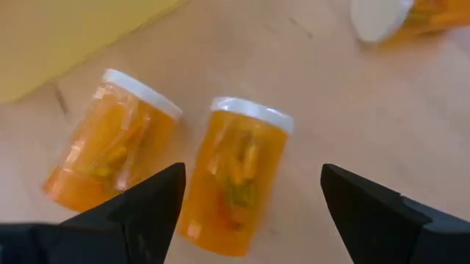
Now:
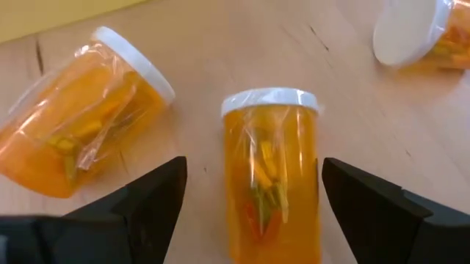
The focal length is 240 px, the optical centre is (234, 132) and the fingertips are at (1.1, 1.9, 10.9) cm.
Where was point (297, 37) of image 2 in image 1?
[280, 31]
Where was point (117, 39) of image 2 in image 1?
[124, 79]
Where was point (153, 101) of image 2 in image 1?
[165, 122]
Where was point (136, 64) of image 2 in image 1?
[147, 97]
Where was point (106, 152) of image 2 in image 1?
[135, 172]
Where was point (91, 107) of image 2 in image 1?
[117, 139]
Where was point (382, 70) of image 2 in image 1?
[365, 46]
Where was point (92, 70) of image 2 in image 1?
[111, 109]
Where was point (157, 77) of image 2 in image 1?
[165, 103]
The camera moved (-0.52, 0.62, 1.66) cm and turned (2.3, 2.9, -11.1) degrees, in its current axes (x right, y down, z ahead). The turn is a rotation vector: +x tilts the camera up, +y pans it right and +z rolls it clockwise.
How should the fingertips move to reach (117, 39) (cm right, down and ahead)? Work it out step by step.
Match in image 1: (124, 79)
Lens distortion: small
Corrected for the turn = (124, 79) rotated by (-2.3, -2.9, 11.1) degrees = (122, 66)
Shift in y = 66 − 39 = 27 px
Pixels from centre = 66 − 132 = -66 px
Depth = (focal length × move down − pixels from centre × move ahead) / shift = (240 × 0.62 − (-66) × 1.66) / 27 = (148.8 − (-109.56)) / 27 = 258.36 / 27 = 9.6 cm
Right of the camera = (x − centre x) × depth / focal length = (117 − 234) × 9.6 / 240 = -4.7 cm
Down from the camera = (y − centre y) × depth / focal length = (39 − 132) × 9.6 / 240 = -3.7 cm
Offset = (right, down, depth) − fingertips = (-4.7, -3.7, 9.6) − (1.1, 1.9, 10.9) = (-5.8, -5.6, -1.3) cm
Is that point where the fingertips would close? no
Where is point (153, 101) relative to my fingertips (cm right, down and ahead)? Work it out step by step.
Match in image 1: (165, 122)
Lens distortion: small
Corrected for the turn = (165, 122) rotated by (-2.3, -2.9, 11.1) degrees = (154, 117)
Shift in y = 117 − 101 = 16 px
Pixels from centre = 117 − 132 = -15 px
Depth = (focal length × move down − pixels from centre × move ahead) / shift = (240 × 0.62 − (-15) × 1.66) / 16 = (148.8 − (-24.9)) / 16 = 173.7 / 16 = 10.9 cm
Right of the camera = (x − centre x) × depth / focal length = (153 − 234) × 10.9 / 240 = -3.7 cm
Down from the camera = (y − centre y) × depth / focal length = (101 − 132) × 10.9 / 240 = -1.4 cm
Offset = (right, down, depth) − fingertips = (-3.7, -1.4, 10.9) − (1.1, 1.9, 10.9) = (-4.8, -3.3, 0.0) cm
Is that point where the fingertips would close? no
